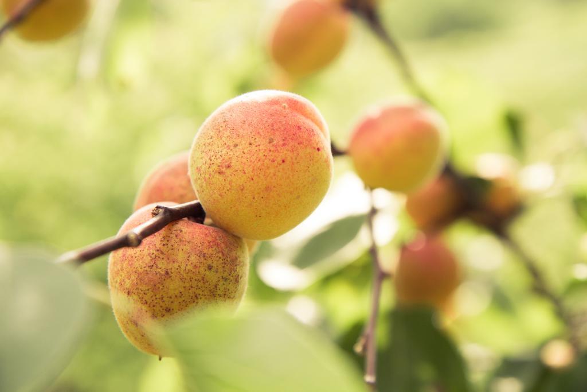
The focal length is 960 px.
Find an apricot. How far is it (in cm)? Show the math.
Location: (173, 276)
Edge pixels: (113, 307), (243, 240)
Apparent size = sqrt((243 - 113)**2 + (307 - 240)**2) = 146 px
True size ~ 4.3 cm
Depth = focal length * true size / apparent size = 960 * 4.3 / 146 = 28.3 cm
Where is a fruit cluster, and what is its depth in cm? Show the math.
Location: (237, 201)
Edge pixels: (122, 330), (310, 102)
Apparent size = sqrt((310 - 122)**2 + (330 - 102)**2) = 296 px
True size ~ 8.8 cm
Depth = focal length * true size / apparent size = 960 * 8.8 / 296 = 28.5 cm
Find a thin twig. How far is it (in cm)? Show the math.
Location: (137, 231)
Edge pixels: (58, 262), (200, 205)
Apparent size = sqrt((200 - 58)**2 + (262 - 205)**2) = 153 px
True size ~ 4.3 cm
Depth = focal length * true size / apparent size = 960 * 4.3 / 153 = 27.0 cm
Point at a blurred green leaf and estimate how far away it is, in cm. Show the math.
Location: (328, 241)
Edge pixels: (293, 264), (366, 216)
Apparent size = sqrt((366 - 293)**2 + (264 - 216)**2) = 87 px
True size ~ 3.6 cm
Depth = focal length * true size / apparent size = 960 * 3.6 / 87 = 39.7 cm
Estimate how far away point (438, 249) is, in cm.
50.7
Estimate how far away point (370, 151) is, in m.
0.39
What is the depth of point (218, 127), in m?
0.29
